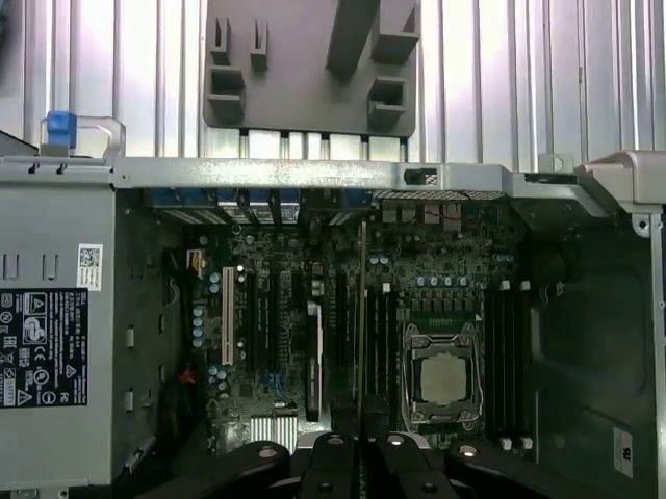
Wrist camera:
The processor located at (x=442, y=374) and the point at (x=117, y=103) are 15.8 in apart.
The point at (x=477, y=388) and the point at (x=380, y=435) are 12.0 in apart.
The point at (x=385, y=367) and the point at (x=240, y=382) are 5.3 in apart.
The point at (x=626, y=333) and the point at (x=433, y=129) are 9.8 in apart.
